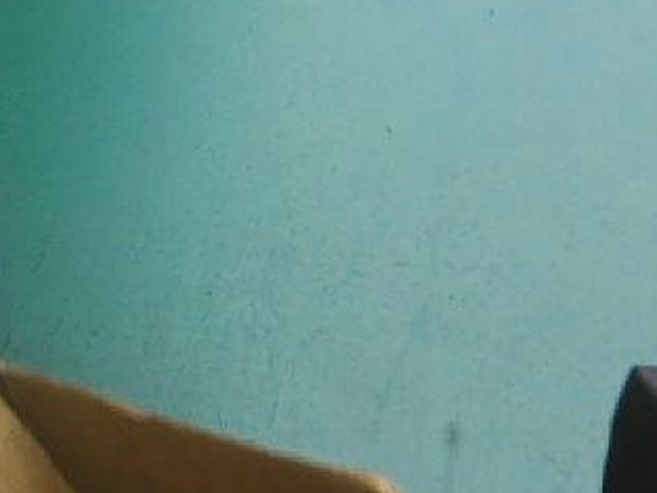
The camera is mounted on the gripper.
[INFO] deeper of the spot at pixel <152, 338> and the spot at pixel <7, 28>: the spot at pixel <7, 28>
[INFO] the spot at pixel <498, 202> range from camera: 48 cm
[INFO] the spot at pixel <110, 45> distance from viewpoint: 52 cm
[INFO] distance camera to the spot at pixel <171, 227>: 47 cm
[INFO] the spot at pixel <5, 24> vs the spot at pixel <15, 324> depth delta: 7 cm
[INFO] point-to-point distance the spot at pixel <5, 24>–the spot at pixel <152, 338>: 19 cm
